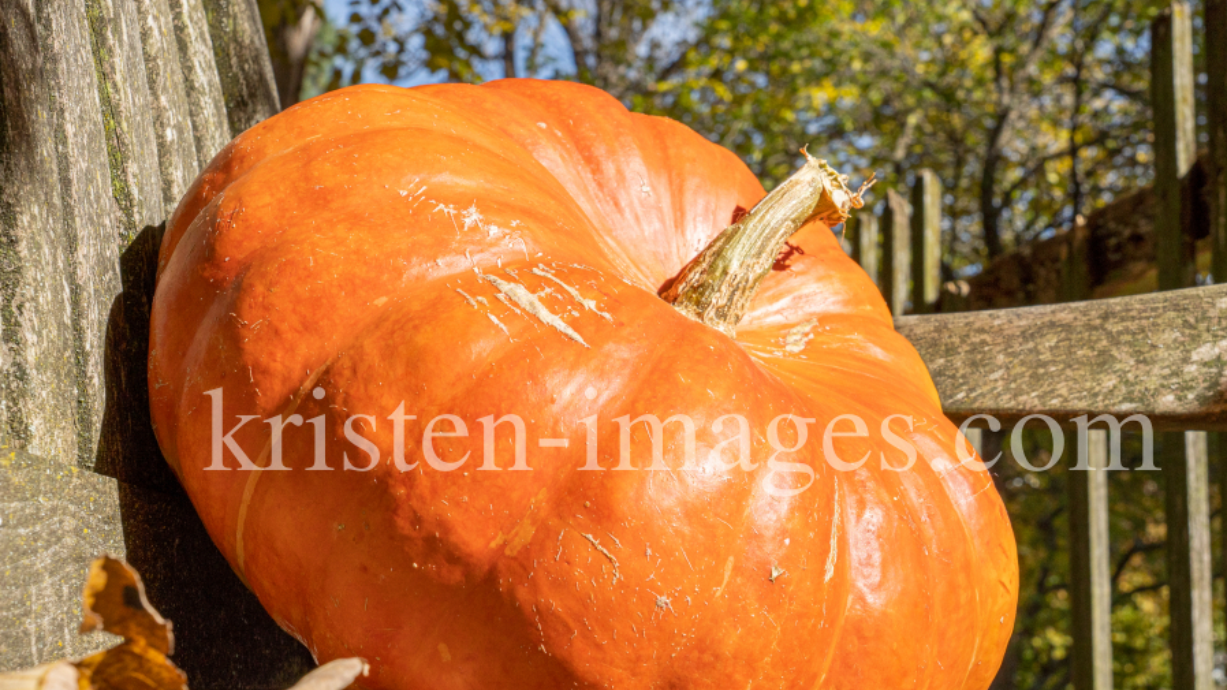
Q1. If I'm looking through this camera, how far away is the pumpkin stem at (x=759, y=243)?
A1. approximately 60.3 cm

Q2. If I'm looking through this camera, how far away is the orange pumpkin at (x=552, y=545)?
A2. approximately 49.9 cm

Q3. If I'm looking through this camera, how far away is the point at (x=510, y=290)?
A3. approximately 52.3 cm

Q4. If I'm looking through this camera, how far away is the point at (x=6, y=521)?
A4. approximately 50.6 cm

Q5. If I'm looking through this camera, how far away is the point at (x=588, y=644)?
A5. approximately 49.7 cm

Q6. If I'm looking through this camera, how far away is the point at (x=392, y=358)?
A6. approximately 51.1 cm

